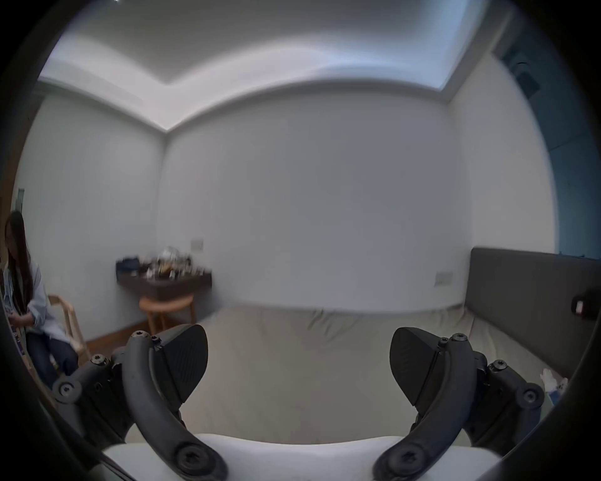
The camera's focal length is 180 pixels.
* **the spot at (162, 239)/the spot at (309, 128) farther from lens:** the spot at (162, 239)
